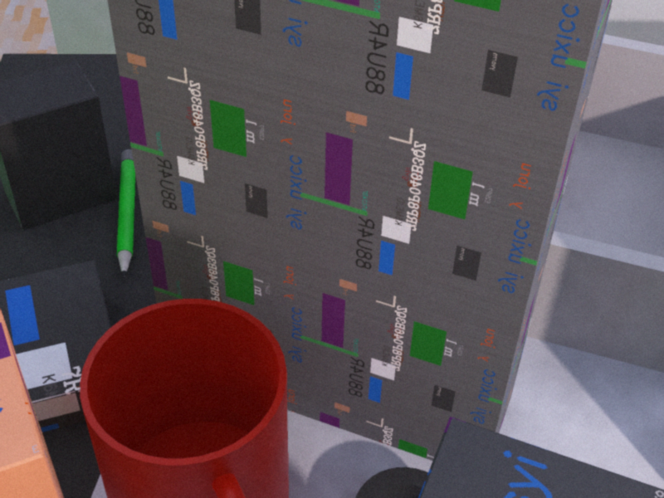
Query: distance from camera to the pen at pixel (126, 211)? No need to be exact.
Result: 62 cm
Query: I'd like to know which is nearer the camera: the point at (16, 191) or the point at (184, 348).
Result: The point at (184, 348)
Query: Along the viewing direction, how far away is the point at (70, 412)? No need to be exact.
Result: 51 cm
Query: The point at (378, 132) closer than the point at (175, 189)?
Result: Yes
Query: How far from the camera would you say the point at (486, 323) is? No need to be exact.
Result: 42 cm
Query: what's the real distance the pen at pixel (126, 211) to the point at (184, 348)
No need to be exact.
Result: 17 cm
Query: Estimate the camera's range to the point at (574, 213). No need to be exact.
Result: 63 cm
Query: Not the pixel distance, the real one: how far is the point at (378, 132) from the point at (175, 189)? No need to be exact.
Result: 11 cm
